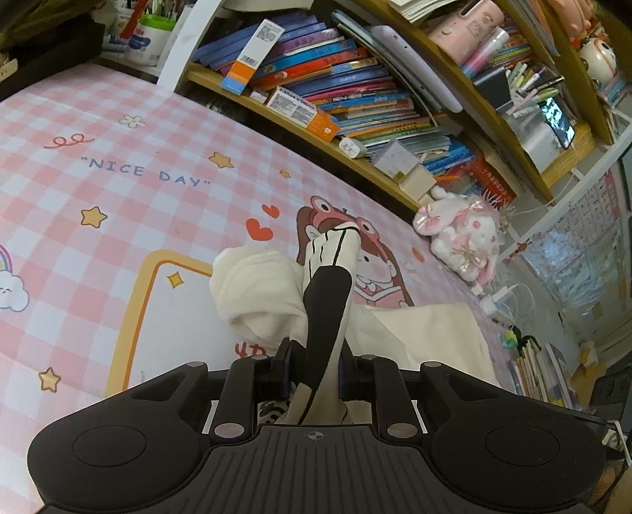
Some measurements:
| estimated depth of the mat at (x=119, y=206) | 22.1 cm |
| range to pixel (x=501, y=359) | 53.0 cm |
| spatial distance the mat at (x=119, y=206) to pixel (x=317, y=34) | 47.0 cm |
| depth of pixel (x=440, y=93) | 42.9 cm |
| pixel (x=527, y=61) distance from viewpoint | 38.4 cm |
| depth to pixel (x=317, y=34) | 42.2 cm |
| depth at pixel (x=160, y=101) | 36.4 cm |
| camera-nearest of pixel (x=168, y=90) and pixel (x=453, y=243) | pixel (x=168, y=90) |
